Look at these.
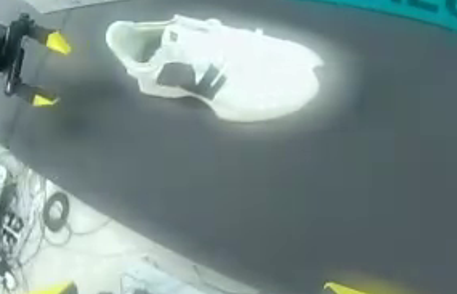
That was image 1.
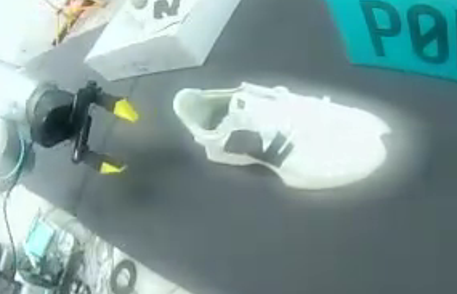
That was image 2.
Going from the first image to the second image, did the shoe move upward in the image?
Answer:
no
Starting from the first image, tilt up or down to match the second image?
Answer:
up
